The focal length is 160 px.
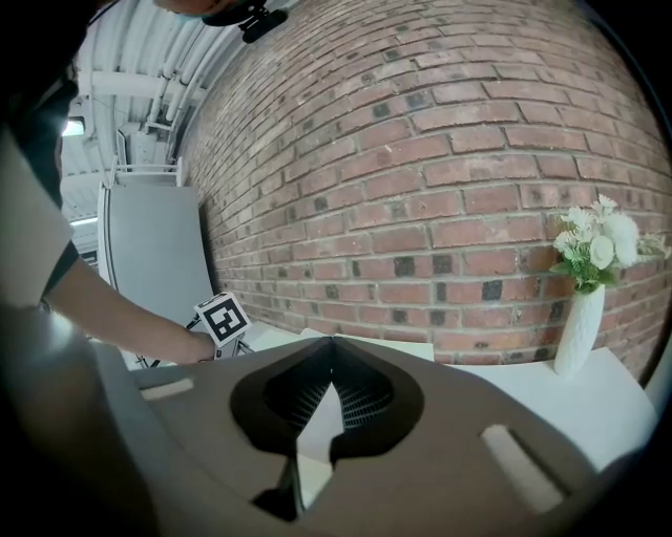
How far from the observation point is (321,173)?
37.3 centimetres

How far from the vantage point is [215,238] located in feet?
2.571

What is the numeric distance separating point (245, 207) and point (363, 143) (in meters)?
0.501

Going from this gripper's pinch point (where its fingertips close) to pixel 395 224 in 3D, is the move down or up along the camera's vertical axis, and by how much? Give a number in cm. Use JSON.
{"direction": "up", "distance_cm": 13.3}

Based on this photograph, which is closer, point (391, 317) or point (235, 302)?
point (235, 302)

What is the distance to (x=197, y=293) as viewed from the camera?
2.340 ft

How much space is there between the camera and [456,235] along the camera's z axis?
258mm

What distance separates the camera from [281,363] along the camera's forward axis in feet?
0.212

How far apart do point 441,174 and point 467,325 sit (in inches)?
12.32

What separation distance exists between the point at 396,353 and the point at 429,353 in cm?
29.0

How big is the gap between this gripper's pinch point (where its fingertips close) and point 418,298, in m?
0.282

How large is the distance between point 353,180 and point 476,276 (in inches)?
12.90

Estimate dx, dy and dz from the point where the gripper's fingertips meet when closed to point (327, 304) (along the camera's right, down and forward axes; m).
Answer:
(-0.016, 0.065, 0.340)

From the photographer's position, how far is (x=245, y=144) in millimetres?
515

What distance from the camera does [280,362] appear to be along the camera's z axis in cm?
6.5

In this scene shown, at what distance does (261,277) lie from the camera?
1.941 feet

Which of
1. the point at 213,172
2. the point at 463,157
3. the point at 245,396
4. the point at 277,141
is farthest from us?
the point at 213,172

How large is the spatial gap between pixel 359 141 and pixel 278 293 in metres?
0.527

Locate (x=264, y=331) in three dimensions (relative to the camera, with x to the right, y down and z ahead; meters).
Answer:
(-0.284, 0.275, 0.581)

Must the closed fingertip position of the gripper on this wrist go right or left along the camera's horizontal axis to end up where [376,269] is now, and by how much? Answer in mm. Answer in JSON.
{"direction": "right", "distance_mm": 101}

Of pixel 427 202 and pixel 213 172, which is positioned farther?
pixel 213 172

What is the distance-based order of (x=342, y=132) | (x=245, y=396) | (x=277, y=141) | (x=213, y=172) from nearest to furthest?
1. (x=245, y=396)
2. (x=342, y=132)
3. (x=277, y=141)
4. (x=213, y=172)

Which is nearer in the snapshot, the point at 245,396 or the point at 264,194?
the point at 245,396

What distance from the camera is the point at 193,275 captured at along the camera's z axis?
701 mm

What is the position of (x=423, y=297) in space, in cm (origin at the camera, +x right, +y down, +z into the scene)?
(18.9, 7.2, 31.1)

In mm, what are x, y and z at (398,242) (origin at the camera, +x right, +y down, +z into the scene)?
(133, -43, 318)

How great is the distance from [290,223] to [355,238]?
0.215 meters
